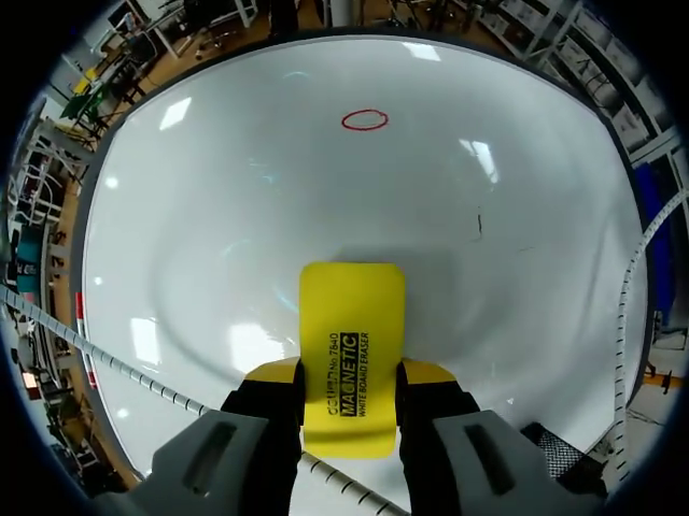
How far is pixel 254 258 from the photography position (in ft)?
0.432

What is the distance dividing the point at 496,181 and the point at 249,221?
176 millimetres

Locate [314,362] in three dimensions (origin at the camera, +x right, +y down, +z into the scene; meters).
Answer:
(-0.015, 0.043, 0.090)

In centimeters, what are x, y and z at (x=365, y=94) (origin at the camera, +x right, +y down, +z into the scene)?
(1.2, -13.6, 14.5)

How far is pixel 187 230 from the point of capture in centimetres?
13.6

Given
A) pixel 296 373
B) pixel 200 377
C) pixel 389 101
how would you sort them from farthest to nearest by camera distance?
pixel 389 101 > pixel 200 377 > pixel 296 373

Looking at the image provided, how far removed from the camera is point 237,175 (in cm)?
13.9

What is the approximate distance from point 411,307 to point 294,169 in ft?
0.375

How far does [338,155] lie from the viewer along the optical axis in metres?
0.138

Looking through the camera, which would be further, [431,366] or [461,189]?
[461,189]

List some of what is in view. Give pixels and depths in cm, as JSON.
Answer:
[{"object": "yellow eraser", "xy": [353, 344], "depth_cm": 9.1}]

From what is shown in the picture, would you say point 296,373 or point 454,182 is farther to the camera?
point 454,182

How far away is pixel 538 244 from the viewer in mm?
128

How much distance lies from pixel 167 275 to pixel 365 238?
0.494ft

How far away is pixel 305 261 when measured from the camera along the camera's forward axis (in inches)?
5.14

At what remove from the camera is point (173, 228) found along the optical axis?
0.136m

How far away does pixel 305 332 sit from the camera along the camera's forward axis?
0.092 m

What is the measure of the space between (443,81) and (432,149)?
0.095 metres
